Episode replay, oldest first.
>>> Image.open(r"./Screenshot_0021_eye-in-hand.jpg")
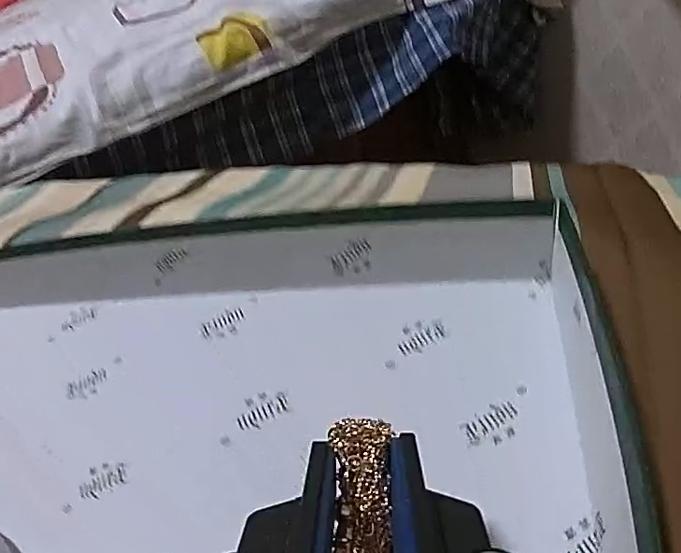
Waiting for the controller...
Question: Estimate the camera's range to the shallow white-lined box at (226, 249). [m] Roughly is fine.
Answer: 0.22 m

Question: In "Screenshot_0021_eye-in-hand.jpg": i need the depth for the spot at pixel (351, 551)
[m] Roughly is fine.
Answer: 0.10 m

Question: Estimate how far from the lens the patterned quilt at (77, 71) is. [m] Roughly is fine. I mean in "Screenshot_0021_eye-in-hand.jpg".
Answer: 0.58 m

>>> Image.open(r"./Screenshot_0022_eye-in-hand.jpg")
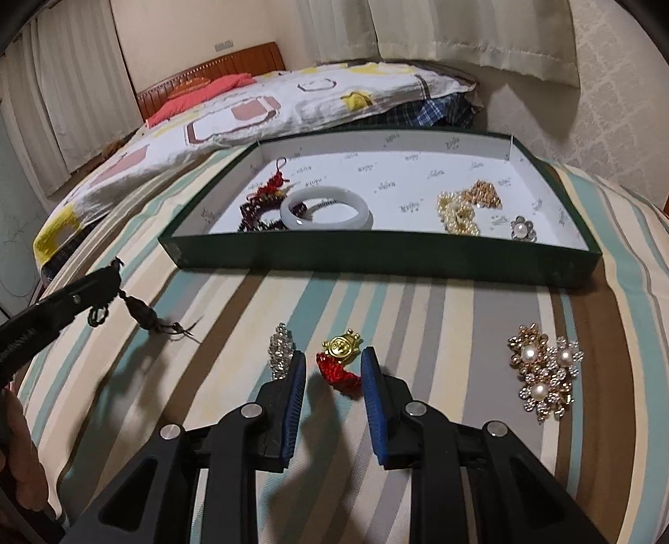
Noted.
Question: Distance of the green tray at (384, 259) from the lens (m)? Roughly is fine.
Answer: 0.16 m

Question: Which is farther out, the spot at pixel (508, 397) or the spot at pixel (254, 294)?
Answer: the spot at pixel (254, 294)

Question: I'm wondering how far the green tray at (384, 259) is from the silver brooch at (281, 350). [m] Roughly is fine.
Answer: 0.08 m

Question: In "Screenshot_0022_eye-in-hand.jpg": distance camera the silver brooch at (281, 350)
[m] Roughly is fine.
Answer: 0.14 m

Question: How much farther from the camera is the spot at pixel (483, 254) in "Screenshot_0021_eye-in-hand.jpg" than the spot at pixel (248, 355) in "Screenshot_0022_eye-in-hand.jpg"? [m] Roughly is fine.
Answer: 0.06 m

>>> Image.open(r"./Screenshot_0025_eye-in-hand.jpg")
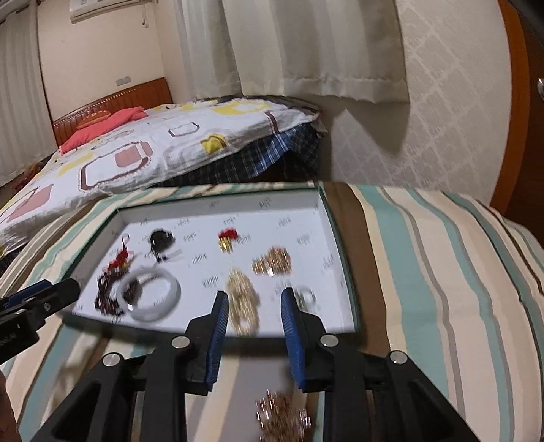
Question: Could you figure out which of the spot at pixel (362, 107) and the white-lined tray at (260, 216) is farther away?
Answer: the spot at pixel (362, 107)

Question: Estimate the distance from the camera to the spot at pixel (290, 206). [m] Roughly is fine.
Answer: 0.33 m

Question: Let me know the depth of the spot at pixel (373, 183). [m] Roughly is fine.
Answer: 0.84 m

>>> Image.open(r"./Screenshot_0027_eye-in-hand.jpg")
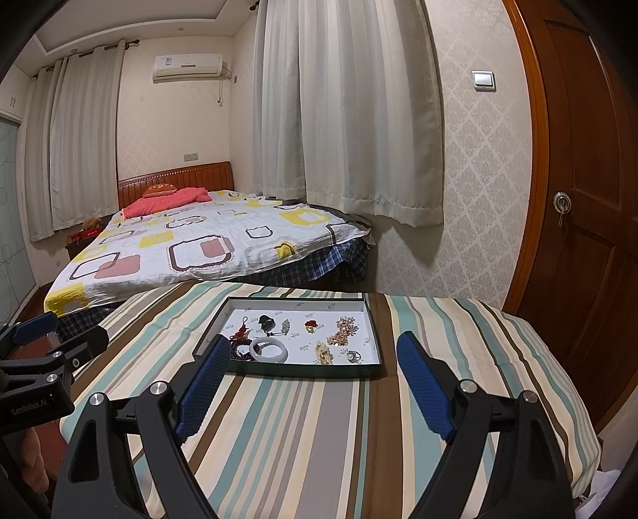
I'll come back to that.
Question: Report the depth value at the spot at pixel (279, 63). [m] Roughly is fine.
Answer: 1.22 m

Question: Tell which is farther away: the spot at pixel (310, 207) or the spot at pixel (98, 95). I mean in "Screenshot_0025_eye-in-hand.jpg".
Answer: the spot at pixel (98, 95)

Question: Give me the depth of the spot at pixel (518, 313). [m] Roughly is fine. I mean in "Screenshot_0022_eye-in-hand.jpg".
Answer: 0.13 m

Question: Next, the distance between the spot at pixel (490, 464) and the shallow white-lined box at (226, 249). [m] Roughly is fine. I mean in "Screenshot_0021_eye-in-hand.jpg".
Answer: 0.13 m

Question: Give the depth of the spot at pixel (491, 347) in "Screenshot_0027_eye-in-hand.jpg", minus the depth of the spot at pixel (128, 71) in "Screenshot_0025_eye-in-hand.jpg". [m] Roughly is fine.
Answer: -1.43 m

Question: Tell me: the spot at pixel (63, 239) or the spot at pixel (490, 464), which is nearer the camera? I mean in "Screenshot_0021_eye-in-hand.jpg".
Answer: the spot at pixel (490, 464)

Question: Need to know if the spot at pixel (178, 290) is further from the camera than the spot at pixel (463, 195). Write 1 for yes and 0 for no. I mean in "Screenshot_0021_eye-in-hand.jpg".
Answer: 0

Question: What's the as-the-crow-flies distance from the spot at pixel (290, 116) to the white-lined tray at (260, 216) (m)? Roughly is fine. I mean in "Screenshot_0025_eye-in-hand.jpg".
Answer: 0.65 m

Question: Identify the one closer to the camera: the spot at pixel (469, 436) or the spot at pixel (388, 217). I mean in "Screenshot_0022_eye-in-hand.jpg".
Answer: the spot at pixel (469, 436)

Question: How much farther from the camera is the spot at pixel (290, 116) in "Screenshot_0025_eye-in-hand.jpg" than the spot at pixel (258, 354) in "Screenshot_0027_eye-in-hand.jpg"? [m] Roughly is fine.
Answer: 0.42 m

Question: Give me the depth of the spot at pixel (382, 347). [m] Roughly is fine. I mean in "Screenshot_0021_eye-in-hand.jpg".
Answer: 0.20 m

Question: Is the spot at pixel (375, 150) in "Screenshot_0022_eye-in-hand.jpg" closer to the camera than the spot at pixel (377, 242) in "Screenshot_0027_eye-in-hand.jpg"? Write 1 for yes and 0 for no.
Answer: 1

